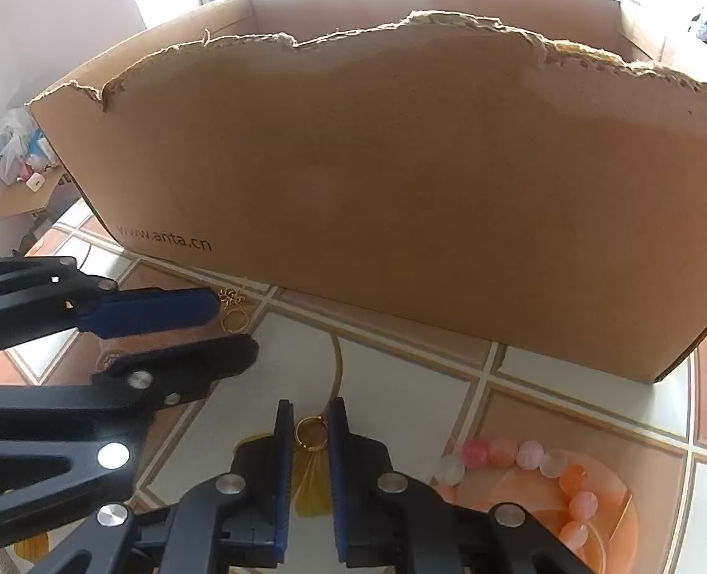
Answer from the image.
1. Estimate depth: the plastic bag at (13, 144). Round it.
70 cm
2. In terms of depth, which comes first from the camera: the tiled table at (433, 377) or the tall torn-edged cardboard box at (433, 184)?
the tall torn-edged cardboard box
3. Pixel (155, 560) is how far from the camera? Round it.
5 cm
